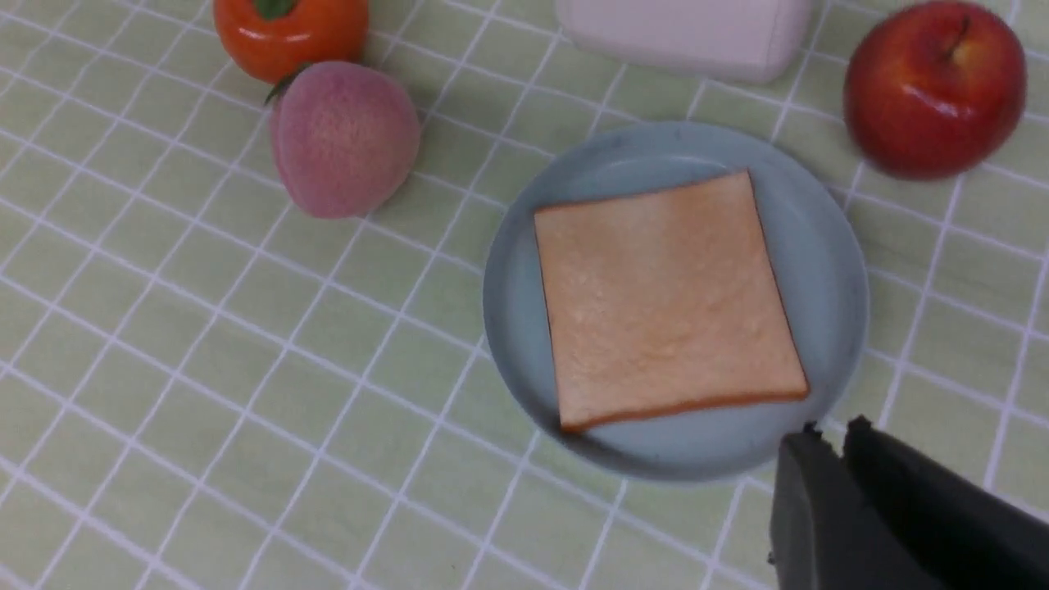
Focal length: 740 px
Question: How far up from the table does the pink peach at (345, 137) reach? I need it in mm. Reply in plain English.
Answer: In this pose, the height of the pink peach at (345, 137) is 74 millimetres.

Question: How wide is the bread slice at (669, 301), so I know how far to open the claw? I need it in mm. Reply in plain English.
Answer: Edge to edge, the bread slice at (669, 301) spans 108 millimetres.

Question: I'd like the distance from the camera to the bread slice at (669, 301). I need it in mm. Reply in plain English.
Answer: Along the camera's viewing axis, the bread slice at (669, 301) is 347 millimetres out.

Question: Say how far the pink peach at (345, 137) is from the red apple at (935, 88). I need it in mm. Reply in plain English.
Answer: The 3D distance between the pink peach at (345, 137) and the red apple at (935, 88) comes to 277 millimetres.

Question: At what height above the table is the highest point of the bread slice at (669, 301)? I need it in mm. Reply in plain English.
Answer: The top of the bread slice at (669, 301) is 33 millimetres above the table.

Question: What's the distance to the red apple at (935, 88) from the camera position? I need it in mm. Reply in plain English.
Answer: The red apple at (935, 88) has a depth from the camera of 331 millimetres.

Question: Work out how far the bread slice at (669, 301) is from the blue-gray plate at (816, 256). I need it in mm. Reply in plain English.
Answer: The distance separating the bread slice at (669, 301) and the blue-gray plate at (816, 256) is roughly 84 millimetres.

